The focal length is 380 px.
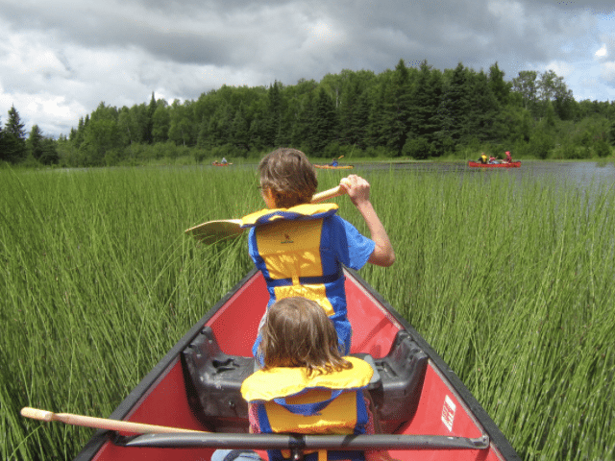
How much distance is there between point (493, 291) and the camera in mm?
2223

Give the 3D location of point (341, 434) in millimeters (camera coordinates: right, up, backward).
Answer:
(105, -626, -1152)

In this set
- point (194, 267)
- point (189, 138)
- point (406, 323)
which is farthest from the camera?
point (189, 138)

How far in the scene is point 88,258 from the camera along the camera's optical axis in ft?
7.50

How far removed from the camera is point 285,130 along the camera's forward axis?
47.1 metres

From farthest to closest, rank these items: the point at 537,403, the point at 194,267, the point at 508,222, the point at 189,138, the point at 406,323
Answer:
the point at 189,138 → the point at 508,222 → the point at 194,267 → the point at 406,323 → the point at 537,403

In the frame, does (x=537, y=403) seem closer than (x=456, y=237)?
Yes

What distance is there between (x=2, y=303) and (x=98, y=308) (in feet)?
1.31

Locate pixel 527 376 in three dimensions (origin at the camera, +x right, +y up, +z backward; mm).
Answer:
(1030, -688, -1763)

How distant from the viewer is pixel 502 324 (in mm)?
2068

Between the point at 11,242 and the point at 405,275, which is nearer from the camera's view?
the point at 11,242

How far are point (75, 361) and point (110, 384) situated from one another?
357mm

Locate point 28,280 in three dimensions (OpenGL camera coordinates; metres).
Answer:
(-1.42, -0.26, -1.91)

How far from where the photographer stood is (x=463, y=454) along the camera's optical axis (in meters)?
1.35

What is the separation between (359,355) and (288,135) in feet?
144

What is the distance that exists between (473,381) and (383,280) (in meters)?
1.18

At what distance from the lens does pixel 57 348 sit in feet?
5.67

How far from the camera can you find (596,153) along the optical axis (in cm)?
3350

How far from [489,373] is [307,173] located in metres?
1.41

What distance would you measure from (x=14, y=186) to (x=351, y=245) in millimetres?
4304

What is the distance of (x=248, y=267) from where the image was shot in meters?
3.78

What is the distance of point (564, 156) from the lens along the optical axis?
3538cm

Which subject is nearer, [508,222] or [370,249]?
[370,249]
